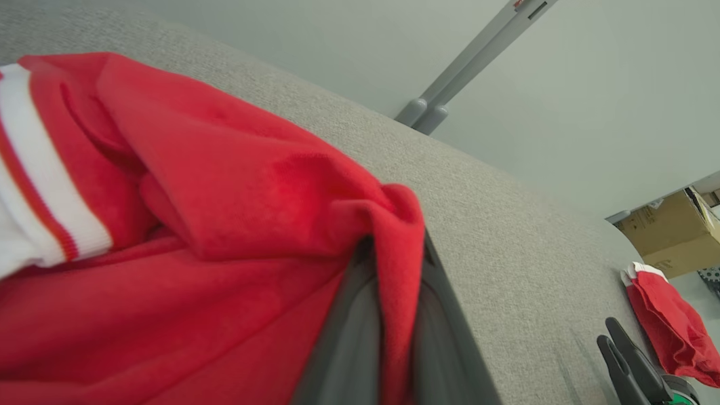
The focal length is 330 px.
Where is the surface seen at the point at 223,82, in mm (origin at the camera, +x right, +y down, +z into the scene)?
(-85, -75, 209)

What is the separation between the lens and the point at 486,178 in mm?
333

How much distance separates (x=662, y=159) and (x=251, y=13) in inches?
41.90

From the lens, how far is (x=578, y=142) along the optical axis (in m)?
0.78

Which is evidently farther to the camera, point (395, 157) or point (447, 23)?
point (447, 23)

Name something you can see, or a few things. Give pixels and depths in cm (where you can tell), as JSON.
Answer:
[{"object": "cardboard box", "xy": [680, 231], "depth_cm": 97.1}, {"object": "red garment", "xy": [188, 202]}]

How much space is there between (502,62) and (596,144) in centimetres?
40.8

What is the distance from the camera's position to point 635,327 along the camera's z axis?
0.36 m

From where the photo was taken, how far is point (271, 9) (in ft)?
1.44

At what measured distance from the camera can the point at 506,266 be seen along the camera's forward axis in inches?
10.90

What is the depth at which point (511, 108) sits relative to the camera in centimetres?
68.5

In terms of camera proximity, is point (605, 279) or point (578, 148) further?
point (578, 148)

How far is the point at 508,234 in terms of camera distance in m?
0.30

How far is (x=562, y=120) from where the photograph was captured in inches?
28.21

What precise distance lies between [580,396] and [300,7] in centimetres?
53.1

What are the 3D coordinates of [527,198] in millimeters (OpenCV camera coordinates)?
(190, -4, 362)

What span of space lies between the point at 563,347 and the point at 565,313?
1.49 inches

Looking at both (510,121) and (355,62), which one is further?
(510,121)
